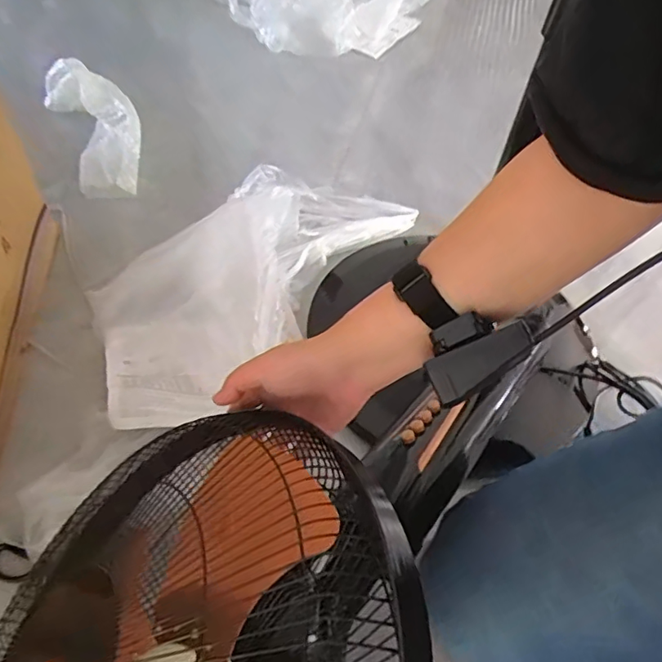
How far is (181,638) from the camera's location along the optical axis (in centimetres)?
36.3

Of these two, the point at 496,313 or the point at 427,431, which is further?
the point at 427,431

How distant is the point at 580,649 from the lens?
38.1 cm

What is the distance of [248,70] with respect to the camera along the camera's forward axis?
47.64 inches

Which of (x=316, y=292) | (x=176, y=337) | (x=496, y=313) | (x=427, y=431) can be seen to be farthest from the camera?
(x=316, y=292)

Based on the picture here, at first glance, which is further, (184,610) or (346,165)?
(346,165)

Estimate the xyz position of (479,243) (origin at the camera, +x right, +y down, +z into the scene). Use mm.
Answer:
(98, -58, 350)

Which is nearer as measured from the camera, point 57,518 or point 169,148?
point 57,518

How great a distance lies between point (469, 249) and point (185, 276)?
0.45 m

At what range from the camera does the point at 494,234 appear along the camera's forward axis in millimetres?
347

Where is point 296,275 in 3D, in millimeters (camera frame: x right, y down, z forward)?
(-52, -84, 797)

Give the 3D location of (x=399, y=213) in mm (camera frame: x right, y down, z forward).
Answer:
(117, -201, 910)

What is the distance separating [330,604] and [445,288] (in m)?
0.23

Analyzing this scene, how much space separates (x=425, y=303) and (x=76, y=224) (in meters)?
0.74

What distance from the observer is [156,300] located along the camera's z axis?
0.70m

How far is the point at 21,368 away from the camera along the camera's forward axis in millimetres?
682

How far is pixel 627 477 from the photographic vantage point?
38.9 cm

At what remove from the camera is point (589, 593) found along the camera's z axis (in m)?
0.38

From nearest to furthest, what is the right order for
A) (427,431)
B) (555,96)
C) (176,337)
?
1. (555,96)
2. (427,431)
3. (176,337)

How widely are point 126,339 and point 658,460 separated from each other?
0.59 m

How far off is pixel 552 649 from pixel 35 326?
683 millimetres

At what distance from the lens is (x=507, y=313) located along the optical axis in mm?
360

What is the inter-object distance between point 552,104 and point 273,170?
666 mm
